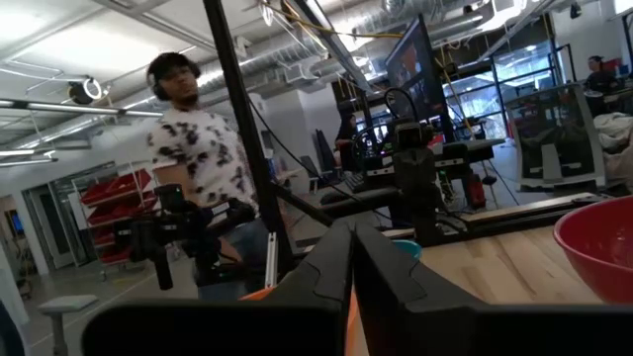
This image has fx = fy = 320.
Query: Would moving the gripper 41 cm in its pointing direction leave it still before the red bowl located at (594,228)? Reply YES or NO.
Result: NO.
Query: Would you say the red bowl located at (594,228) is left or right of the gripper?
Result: Easy: right.
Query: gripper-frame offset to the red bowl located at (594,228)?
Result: You'd move 30.3 cm to the right, 12.3 cm down and 22.2 cm forward.
